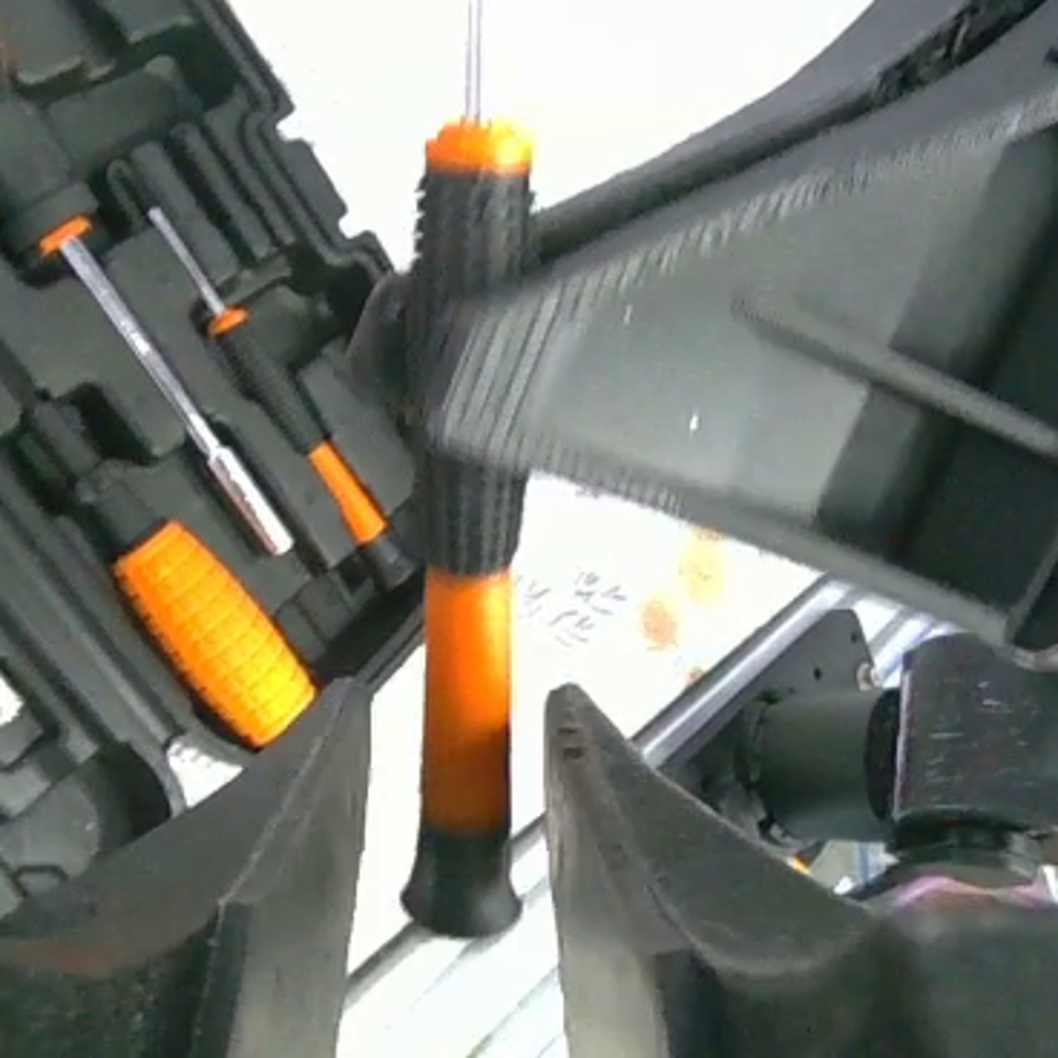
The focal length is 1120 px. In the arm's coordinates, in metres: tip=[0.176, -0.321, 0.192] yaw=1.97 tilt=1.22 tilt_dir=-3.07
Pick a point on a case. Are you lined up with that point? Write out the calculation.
Case: pixel (99, 33)
Spot straight below the gripper: (17, 749)
Error right in the image ≈ 0.005 m
Error up in the image ≈ 0.197 m
Image right, in the arm's axes = (cos(yaw), sin(yaw)) = (cos(1.97), sin(1.97)) = (-0.389, 0.921)
Image up, in the arm's axes = (-sin(yaw), cos(yaw)) = (-0.921, -0.389)
Move = error right × image right + error up × image up = 0.005 × (-0.389, 0.921) + 0.197 × (-0.921, -0.389) = (-0.183, -0.072) m
Target = tip + move = (0.176, -0.321) + (-0.183, -0.072) = (-0.007, -0.393) m
Length of the move = √((-0.183)² + (-0.072)²) = 0.197 m
Lined up (within 0.02 m)? 0.197 ≥ 0.02, so no
